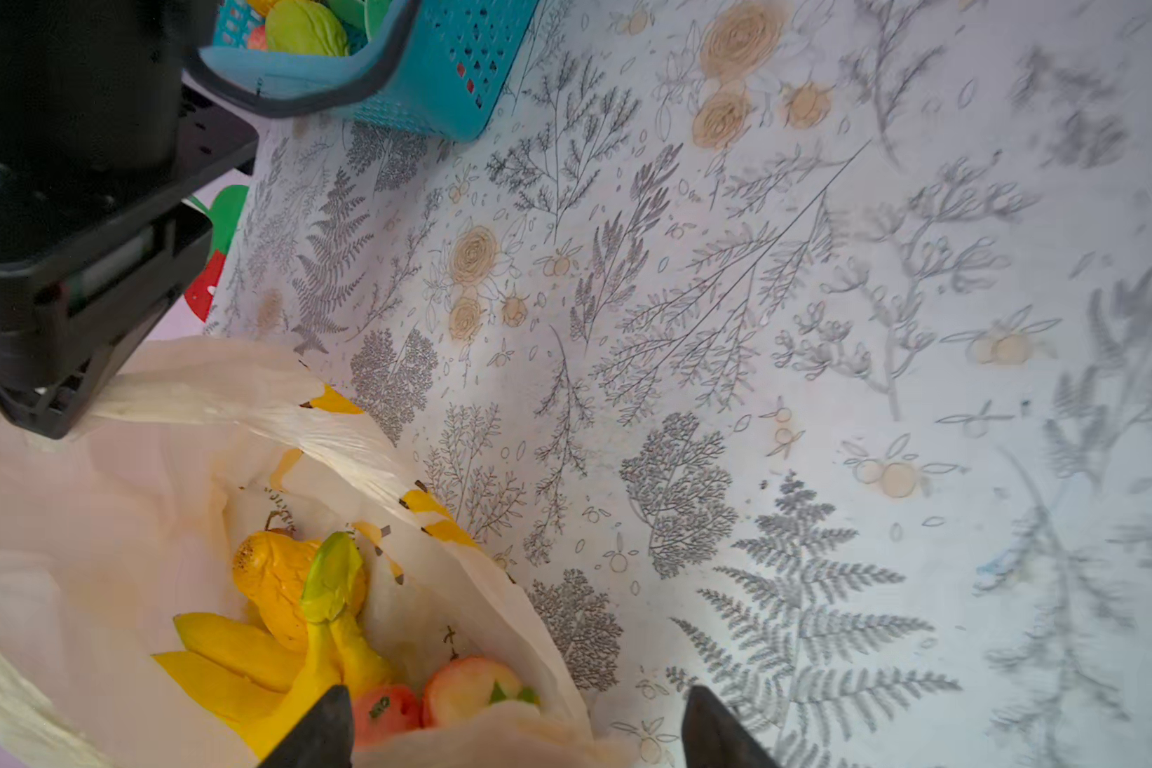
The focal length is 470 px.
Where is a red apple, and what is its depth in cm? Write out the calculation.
Position in the image: (472, 682)
Opposite edges: (423, 700), (517, 676)
Span in the image = √((517 - 423)² + (700 - 676)²) = 97 px
Physical span ≈ 4.8 cm
Distance from the camera = focal length · physical span / span in the image = 470 · 4.8 / 97 = 23.3 cm
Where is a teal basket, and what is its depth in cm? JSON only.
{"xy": [425, 80], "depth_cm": 27.0}
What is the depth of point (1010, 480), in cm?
17.1
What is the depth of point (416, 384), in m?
0.333
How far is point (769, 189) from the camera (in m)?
0.227
